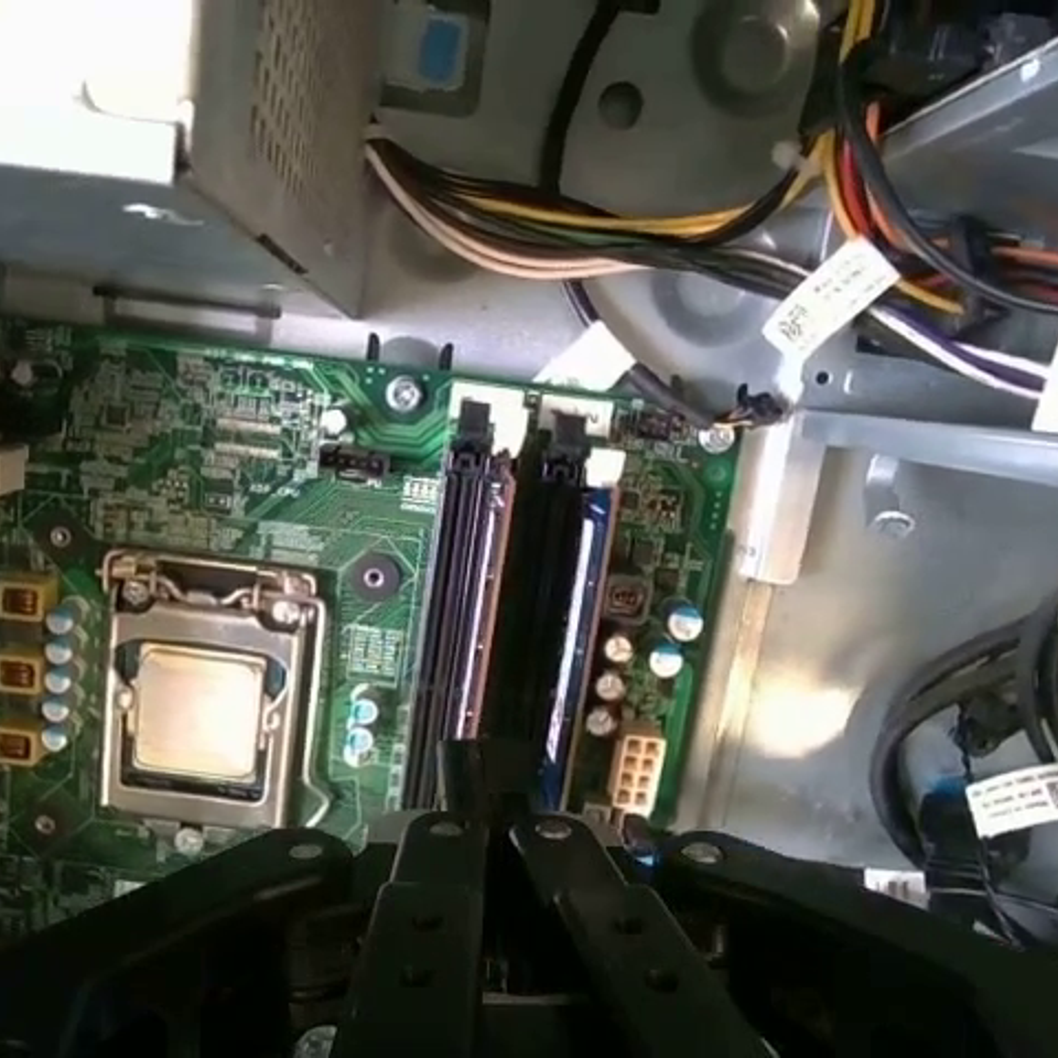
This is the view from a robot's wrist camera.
Determine whether the processor socket at (214, 640) is wider than 9.3 cm. (yes/no) -> no
Report the depth value at the processor socket at (214, 640). Answer in a sentence. -> I'd say 20.4 cm.
